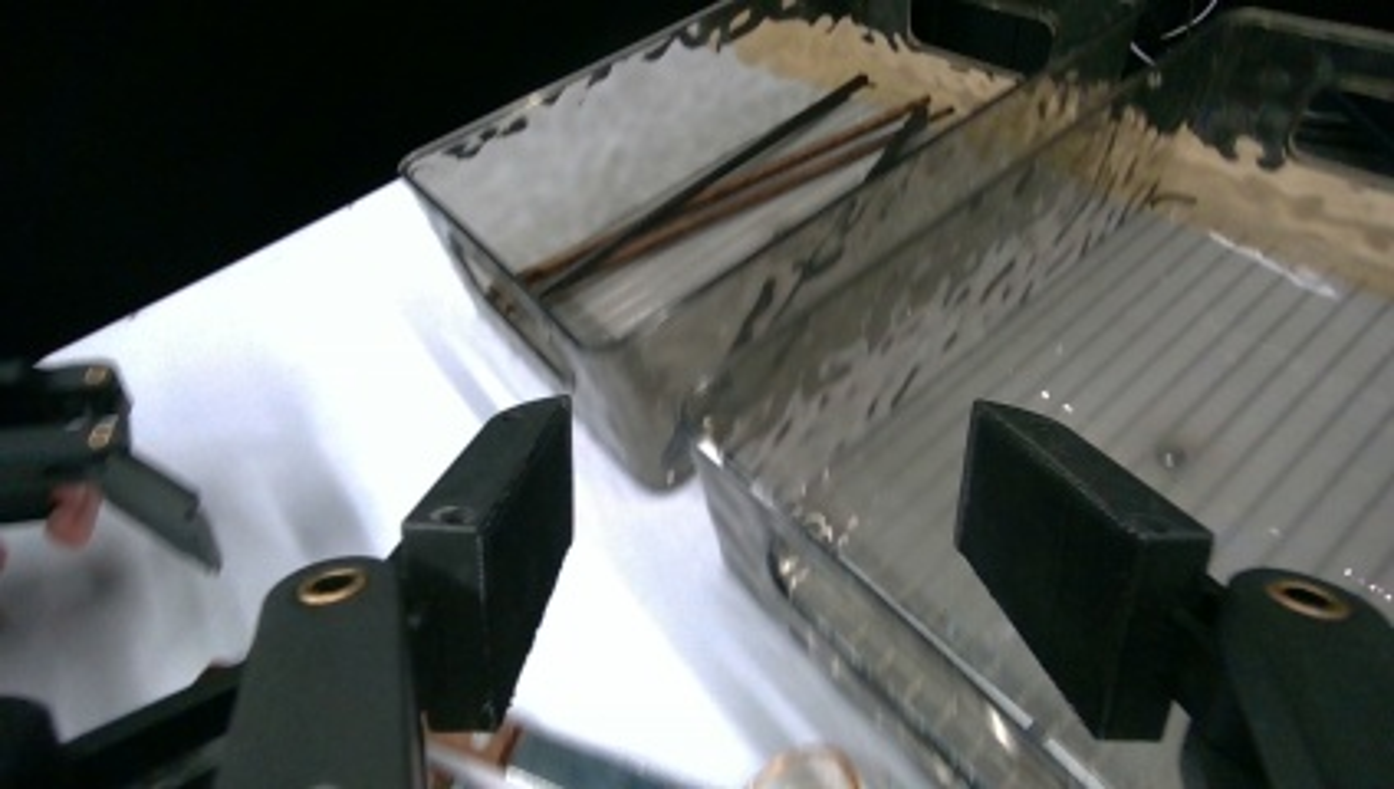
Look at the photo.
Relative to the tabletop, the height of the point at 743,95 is 1.0 inches.
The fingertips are 4.7 inches off the tabletop.
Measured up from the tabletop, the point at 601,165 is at 1.2 inches.
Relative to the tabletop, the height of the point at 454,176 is 2.4 inches.
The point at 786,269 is 2.5 inches above the tabletop.
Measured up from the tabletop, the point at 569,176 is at 1.4 inches.
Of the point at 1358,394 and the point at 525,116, the point at 525,116 is higher.
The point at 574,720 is 0.0 inches above the tabletop.
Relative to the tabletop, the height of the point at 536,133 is 2.4 inches.
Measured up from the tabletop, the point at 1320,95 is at 2.0 inches.
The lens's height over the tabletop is 8.3 inches.
